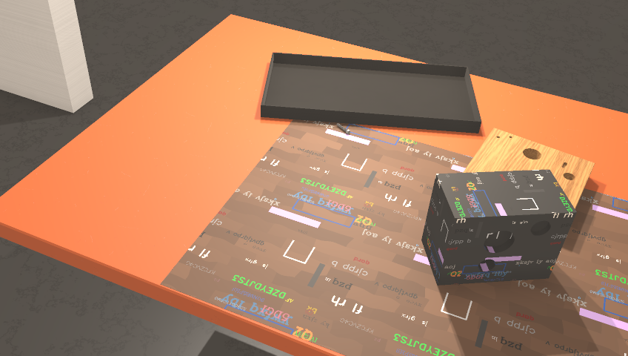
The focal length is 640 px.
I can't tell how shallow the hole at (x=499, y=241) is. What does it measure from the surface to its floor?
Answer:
approximately 10 millimeters
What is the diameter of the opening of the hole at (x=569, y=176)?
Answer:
approximately 16 millimeters
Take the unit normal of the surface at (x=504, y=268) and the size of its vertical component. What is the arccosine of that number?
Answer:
approximately 90°
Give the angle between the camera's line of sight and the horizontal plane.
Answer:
approximately 40°
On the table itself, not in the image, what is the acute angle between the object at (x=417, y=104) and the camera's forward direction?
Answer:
approximately 89°
